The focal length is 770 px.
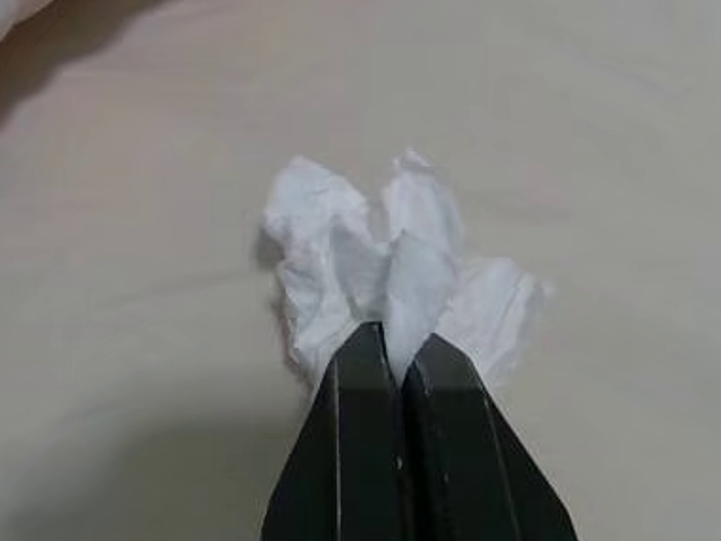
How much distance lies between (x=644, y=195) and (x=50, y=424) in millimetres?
116

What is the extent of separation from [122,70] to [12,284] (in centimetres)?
5.0

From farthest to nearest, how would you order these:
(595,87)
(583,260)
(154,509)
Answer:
(595,87), (583,260), (154,509)

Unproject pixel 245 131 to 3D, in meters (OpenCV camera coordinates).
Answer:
(-0.023, -0.027, 0.150)

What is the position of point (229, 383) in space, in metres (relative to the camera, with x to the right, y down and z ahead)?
(-0.021, 0.018, 0.124)

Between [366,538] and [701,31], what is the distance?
150 millimetres

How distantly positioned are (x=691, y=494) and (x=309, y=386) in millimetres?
63

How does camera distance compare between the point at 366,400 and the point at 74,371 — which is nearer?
the point at 366,400

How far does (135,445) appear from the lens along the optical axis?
0.122 metres

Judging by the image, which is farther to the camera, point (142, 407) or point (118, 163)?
point (118, 163)

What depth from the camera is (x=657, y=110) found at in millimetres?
161

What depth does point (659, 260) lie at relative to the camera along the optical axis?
0.144 m

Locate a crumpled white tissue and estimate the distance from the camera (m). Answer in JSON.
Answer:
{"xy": [388, 267], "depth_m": 0.112}

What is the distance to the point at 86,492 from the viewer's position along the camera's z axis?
0.389ft

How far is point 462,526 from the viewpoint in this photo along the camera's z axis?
0.069 meters

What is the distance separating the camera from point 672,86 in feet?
0.540

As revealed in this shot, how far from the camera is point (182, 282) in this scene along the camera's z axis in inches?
5.22

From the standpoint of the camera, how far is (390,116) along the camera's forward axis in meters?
0.154
